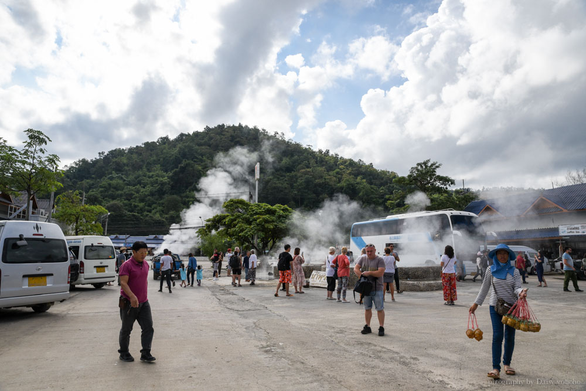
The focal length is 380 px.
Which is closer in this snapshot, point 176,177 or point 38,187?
point 38,187

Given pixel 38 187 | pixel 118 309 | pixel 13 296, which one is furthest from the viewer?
pixel 38 187

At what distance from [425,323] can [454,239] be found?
512 inches

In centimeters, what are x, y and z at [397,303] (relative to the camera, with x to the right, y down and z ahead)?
(296, 309, 1084)

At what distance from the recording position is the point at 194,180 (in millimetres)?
74250

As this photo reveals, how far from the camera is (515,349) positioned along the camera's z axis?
5535 mm

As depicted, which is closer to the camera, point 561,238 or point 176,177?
point 561,238

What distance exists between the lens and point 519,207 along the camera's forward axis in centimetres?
3306

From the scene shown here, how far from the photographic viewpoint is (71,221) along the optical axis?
35438 millimetres

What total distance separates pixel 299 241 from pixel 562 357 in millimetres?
26570

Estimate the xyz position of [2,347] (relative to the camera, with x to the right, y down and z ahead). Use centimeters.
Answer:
(-437, 229, 571)

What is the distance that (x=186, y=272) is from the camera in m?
18.7

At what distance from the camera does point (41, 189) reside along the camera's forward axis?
18953 millimetres

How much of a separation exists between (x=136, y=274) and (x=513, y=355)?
5.26m

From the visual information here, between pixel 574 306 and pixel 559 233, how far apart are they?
743 inches

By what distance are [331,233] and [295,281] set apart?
2208 centimetres

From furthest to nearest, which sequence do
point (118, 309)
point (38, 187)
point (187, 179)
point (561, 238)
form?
point (187, 179) → point (561, 238) → point (38, 187) → point (118, 309)

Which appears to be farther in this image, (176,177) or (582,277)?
(176,177)

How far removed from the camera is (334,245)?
3500 centimetres

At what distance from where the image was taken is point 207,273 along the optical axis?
98.4ft

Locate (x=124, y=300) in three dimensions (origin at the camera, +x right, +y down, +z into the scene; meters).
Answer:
(-2.23, 1.39, 5.05)

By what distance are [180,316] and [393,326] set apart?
4.67 metres

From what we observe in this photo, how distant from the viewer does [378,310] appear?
261 inches
